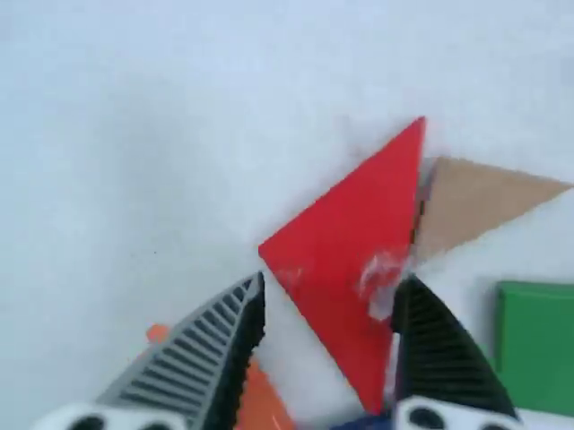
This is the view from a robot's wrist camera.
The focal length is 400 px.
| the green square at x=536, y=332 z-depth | 117 millimeters |
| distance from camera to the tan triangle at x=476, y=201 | 115 millimeters |
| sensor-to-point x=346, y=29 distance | 122 millimeters |
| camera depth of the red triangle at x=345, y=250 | 132 millimeters |
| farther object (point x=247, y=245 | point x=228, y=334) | point x=247, y=245 |
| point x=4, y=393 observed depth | 207 millimeters |
